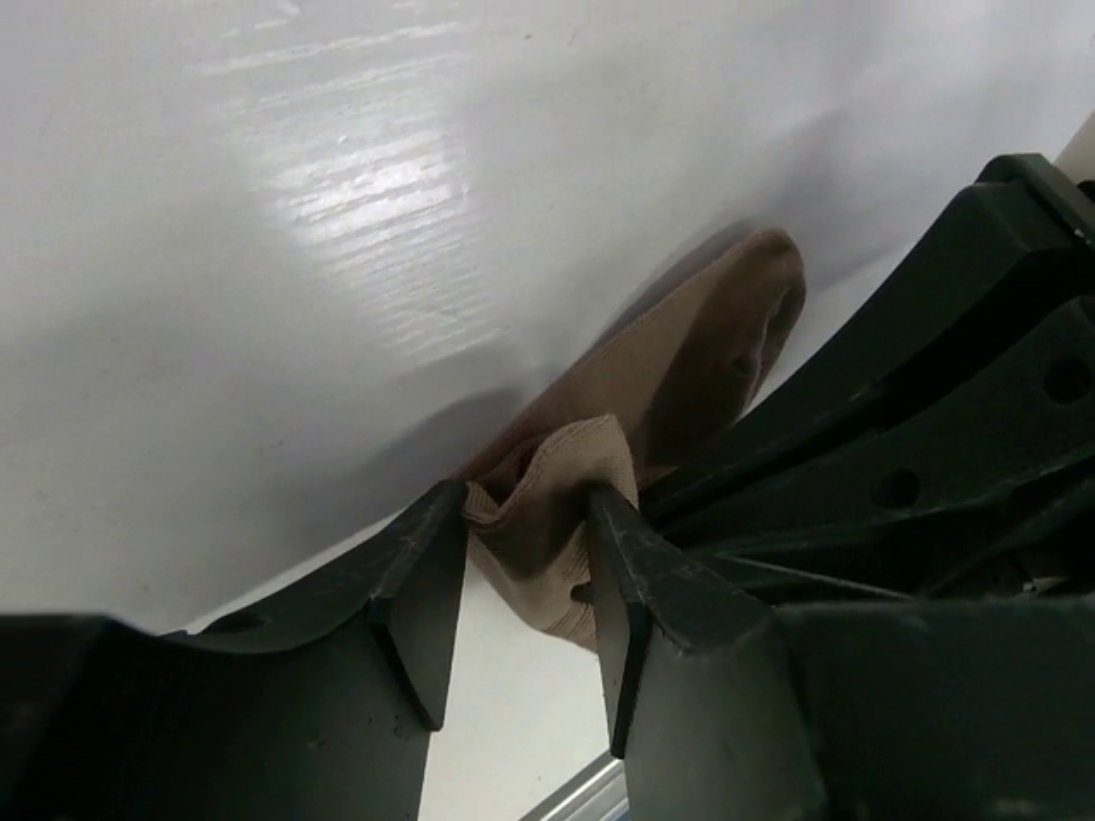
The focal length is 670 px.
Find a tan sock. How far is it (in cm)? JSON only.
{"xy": [647, 397], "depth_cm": 17.7}
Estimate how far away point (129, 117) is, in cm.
8.9
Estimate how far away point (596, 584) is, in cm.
14.9
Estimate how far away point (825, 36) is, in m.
0.163
